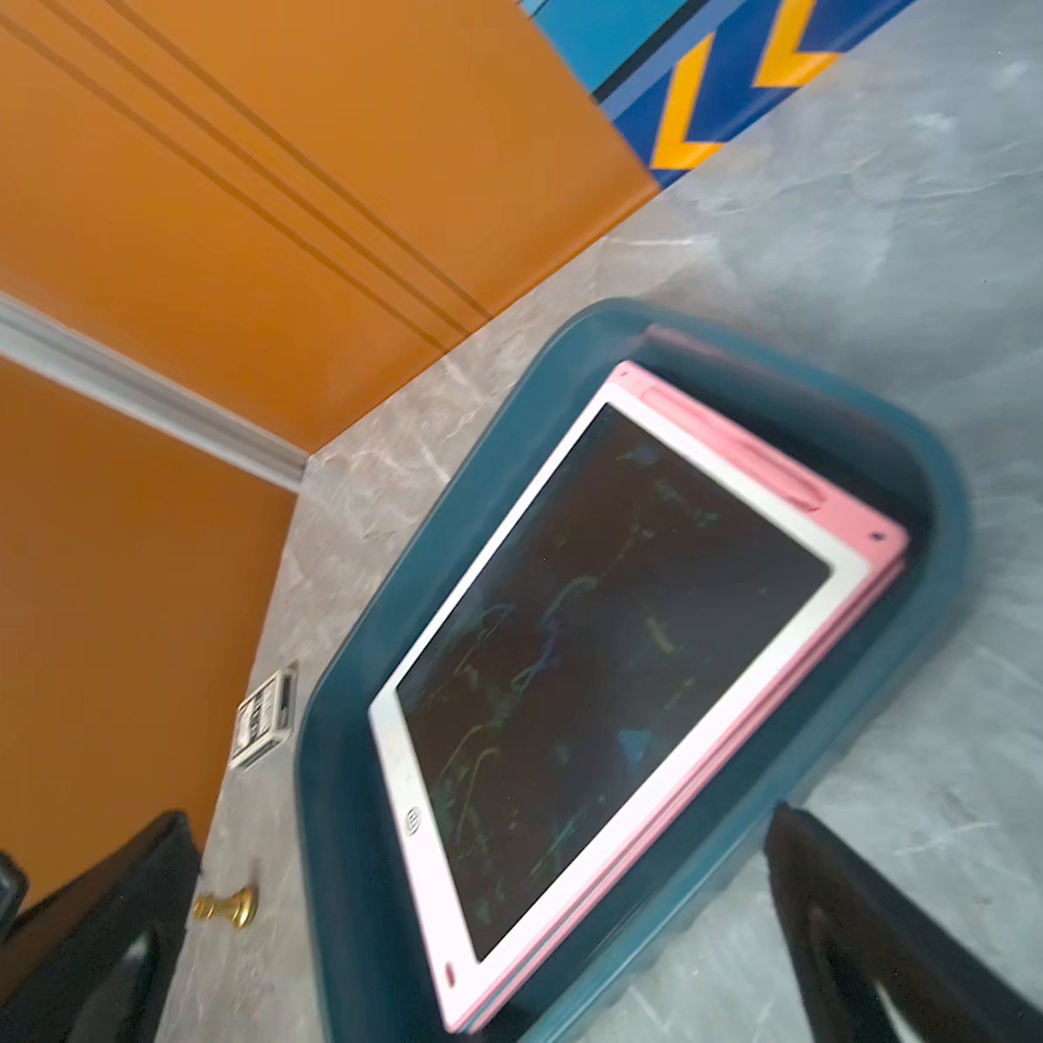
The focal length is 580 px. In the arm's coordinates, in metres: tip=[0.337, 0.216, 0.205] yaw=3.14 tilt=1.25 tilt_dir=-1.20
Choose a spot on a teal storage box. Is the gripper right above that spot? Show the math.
Teal storage box: at (382, 940)
Going straight down, the gripper lands at: (901, 907)
Error right in the picture ≈ -0.252 m
Error up in the picture ≈ -0.007 m
Picture right, in the arm's axes = (cos(yaw), sin(yaw)) = (cos(3.14), sin(3.14)) = (-1.000, 0.002)
Picture up, in the arm's axes = (-sin(yaw), cos(yaw)) = (-0.002, -1.000)
Move = error right × picture right + error up × picture up = -0.252 × (-1.000, 0.002) + (-0.007) × (-0.002, -1.000) = (0.252, 0.006) m
Goal = tip + move = (0.337, 0.216) + (0.252, 0.006) = (0.589, 0.222) m
Distance to move = √(0.252² + 0.006²) = 0.252 m
Lined up (within 0.02 m)? 0.252 ≥ 0.02, so no
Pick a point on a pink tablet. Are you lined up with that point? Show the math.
Pink tablet: at (678, 567)
Going straight down, the gripper lands at: (901, 907)
Error right in the picture ≈ -0.037 m
Error up in the picture ≈ 0.127 m
Picture right, in the arm's axes = (cos(yaw), sin(yaw)) = (cos(3.14), sin(3.14)) = (-1.000, 0.002)
Picture up, in the arm's axes = (-sin(yaw), cos(yaw)) = (-0.002, -1.000)
Move = error right × picture right + error up × picture up = -0.037 × (-1.000, 0.002) + 0.127 × (-0.002, -1.000) = (0.037, -0.127) m
Goal = tip + move = (0.337, 0.216) + (0.037, -0.127) = (0.374, 0.089) m
Distance to move = √(0.037² + (-0.127)²) = 0.132 m
Lined up (within 0.02 m)? 0.132 ≥ 0.02, so no
